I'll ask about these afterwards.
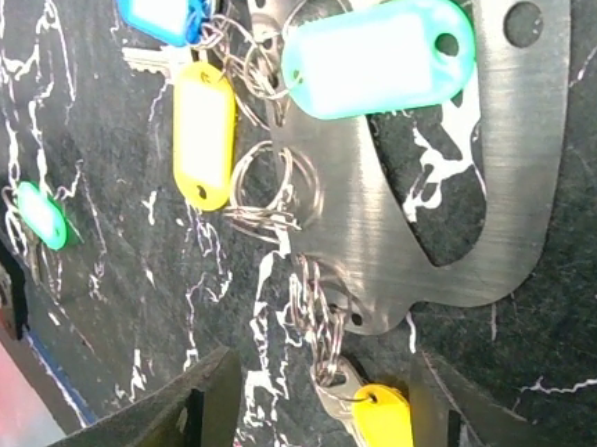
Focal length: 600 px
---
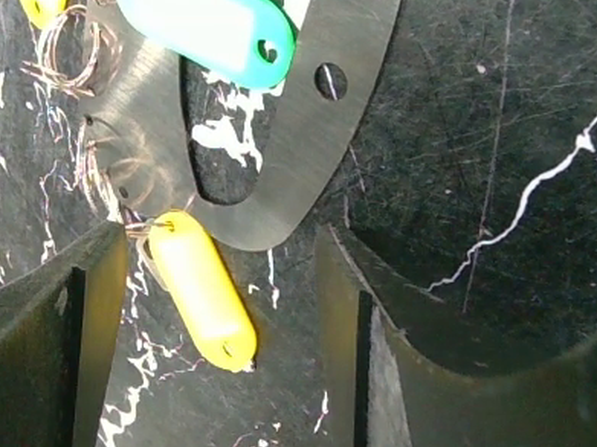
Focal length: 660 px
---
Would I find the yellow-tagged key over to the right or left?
Left.
